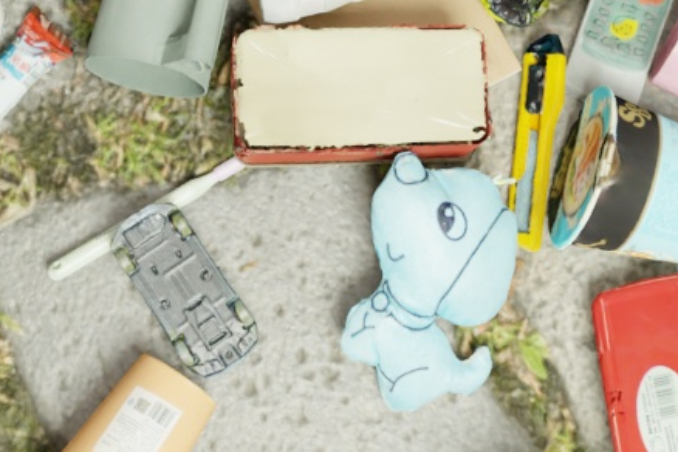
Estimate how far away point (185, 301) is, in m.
0.913
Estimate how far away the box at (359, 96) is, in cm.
93.3
